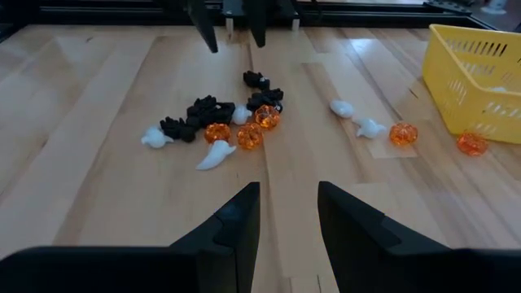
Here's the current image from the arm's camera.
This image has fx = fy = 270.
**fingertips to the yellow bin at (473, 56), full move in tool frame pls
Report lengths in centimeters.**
right 24.5 cm; up 4.7 cm; forward 24.3 cm

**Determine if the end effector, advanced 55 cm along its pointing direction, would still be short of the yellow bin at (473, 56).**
nope

